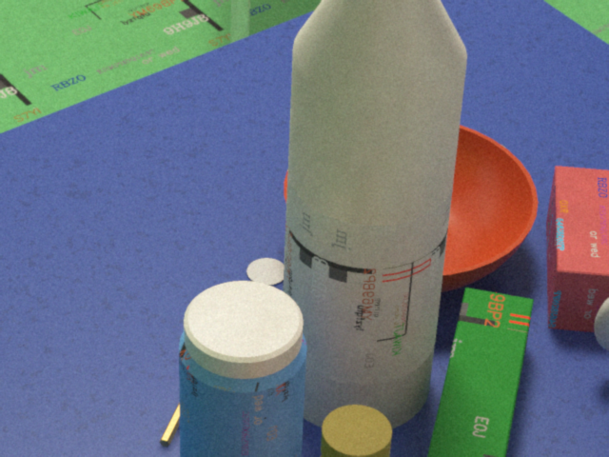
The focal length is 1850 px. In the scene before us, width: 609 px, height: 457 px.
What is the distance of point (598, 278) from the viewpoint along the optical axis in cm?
109.5

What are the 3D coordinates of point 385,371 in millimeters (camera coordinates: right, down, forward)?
(45, 79, 1022)

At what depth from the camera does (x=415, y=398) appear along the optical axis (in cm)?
105.4

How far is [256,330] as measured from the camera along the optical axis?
3.026 feet

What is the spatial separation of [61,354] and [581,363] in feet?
1.012

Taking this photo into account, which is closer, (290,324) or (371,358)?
(290,324)

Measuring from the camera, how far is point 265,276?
45.20 inches

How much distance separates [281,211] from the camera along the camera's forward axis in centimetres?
120.0

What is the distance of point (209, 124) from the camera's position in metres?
1.268

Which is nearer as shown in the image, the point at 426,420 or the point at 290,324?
the point at 290,324

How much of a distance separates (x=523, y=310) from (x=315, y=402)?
0.445ft

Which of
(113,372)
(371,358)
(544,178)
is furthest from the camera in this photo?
(544,178)

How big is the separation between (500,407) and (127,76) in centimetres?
194.2

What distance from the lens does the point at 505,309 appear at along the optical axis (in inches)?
42.46

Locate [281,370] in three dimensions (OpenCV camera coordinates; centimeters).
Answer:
(-1.2, 7.1, 92.4)

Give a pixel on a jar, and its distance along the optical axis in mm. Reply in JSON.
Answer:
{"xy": [242, 373], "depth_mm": 912}

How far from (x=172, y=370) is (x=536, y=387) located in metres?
0.213

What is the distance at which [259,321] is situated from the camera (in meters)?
0.928
